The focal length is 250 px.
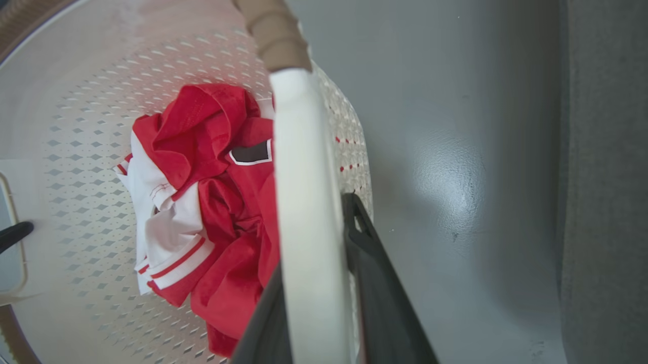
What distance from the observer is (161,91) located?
201mm

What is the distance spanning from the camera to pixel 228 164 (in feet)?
0.65

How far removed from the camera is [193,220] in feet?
0.64

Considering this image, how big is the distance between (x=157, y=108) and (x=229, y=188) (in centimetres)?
10.2

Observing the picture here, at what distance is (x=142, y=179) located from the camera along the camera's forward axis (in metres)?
0.20

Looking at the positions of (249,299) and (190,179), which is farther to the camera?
(190,179)

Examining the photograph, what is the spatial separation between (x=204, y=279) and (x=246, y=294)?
42mm

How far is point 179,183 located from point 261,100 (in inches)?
3.74

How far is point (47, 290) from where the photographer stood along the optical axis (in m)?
0.19

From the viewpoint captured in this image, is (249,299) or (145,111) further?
(145,111)

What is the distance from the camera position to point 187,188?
0.20 m

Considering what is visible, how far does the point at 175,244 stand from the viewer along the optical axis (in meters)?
0.19

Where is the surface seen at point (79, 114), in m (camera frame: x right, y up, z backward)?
(-0.193, 0.054, -0.188)

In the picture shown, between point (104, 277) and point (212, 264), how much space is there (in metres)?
0.12

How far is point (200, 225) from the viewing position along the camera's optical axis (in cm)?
19.4

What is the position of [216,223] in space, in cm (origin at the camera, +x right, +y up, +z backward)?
(-8.5, -3.3, -19.6)

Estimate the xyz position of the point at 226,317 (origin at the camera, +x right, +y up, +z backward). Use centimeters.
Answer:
(-6.5, -9.1, -16.4)

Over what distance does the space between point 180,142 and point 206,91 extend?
0.169 feet

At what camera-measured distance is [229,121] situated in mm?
179

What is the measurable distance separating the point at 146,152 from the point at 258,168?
0.10 metres
